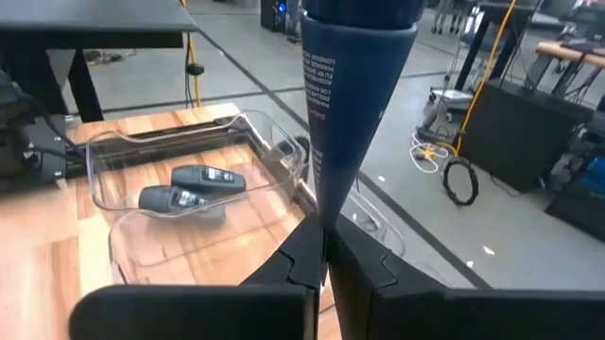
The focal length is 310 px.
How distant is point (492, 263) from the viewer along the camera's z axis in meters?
1.533

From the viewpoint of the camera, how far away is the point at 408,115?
9.475 ft

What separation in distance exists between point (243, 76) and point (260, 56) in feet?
2.449

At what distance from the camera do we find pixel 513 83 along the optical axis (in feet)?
6.827

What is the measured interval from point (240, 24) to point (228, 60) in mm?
1924

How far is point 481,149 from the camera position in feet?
6.990

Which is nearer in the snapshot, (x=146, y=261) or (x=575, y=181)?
(x=146, y=261)

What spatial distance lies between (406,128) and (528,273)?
4.822ft

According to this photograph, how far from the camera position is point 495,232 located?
1.711 meters

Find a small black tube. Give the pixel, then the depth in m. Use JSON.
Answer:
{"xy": [352, 105], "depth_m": 0.073}

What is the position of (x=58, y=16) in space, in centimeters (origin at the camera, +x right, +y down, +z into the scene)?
(-55.4, -35.7, 69.5)

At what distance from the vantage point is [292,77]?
11.211ft

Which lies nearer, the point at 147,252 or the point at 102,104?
the point at 147,252

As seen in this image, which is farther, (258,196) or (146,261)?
(258,196)

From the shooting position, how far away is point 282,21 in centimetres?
484.2

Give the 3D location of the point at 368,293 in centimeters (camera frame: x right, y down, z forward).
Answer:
(1.4, 2.5, 6.2)

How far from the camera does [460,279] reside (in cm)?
144.1

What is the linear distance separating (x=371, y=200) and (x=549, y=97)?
1329 mm
